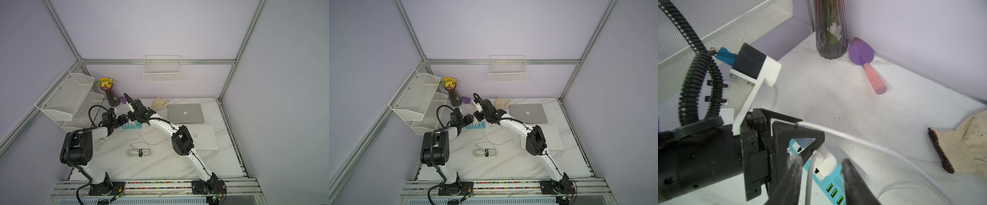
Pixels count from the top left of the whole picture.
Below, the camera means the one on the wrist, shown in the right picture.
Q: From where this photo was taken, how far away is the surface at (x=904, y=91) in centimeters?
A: 28.7
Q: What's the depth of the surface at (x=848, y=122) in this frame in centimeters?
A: 27.1
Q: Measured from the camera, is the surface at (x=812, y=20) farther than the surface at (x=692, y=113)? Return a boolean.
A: True
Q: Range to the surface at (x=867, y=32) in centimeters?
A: 36.1
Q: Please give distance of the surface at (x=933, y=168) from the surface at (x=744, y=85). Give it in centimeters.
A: 32.6
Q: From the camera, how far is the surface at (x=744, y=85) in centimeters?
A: 12.6
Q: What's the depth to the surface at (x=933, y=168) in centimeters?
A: 20.7
